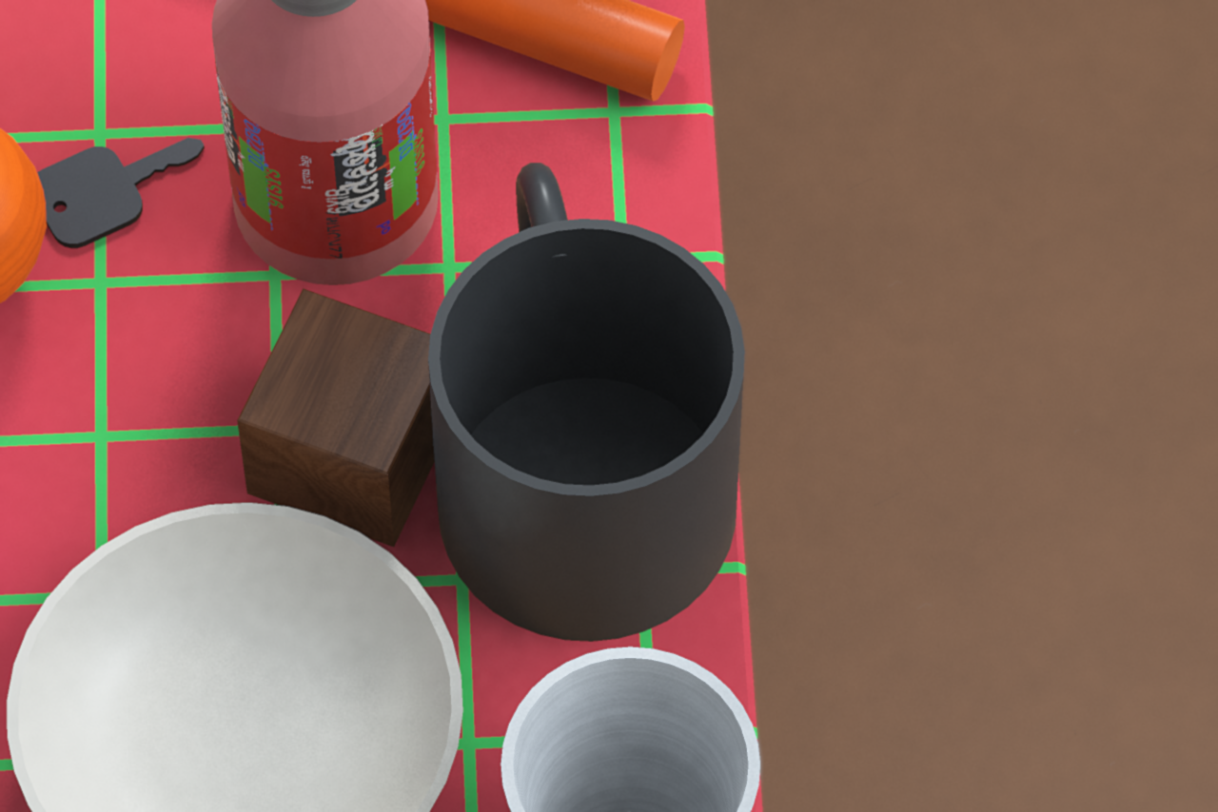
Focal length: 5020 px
[request] Guess how far the key at pixel (103, 190) is from the lens. Give it in metres. Reply in plain English.
[reply] Estimated at 1.43 meters.
[request] Could you estimate how far point (49, 159) is from the camera, in metres? Reply in plain English.
[reply] 1.44 meters or so.
[request] Tell me how far into the scene the block at pixel (342, 418) sits, measured from the camera. Give it in metres. Reply in plain English.
[reply] The depth is 1.35 meters.
[request] i need the depth for the mug at pixel (585, 404)
Give it in metres. Reply in plain English.
[reply] I'd say 1.40 meters.
[request] Determine the additional camera distance of point (735, 279) over point (487, 287). Give it in metres. Reply in plain English.
[reply] Around 1.17 meters, I think.
[request] What is the depth value of point (14, 703), in metres? Reply in plain English.
[reply] It's about 1.33 meters away.
[request] Depth of point (966, 106) from the viewer, in metres? Reply in plain English.
[reply] Around 2.55 meters.
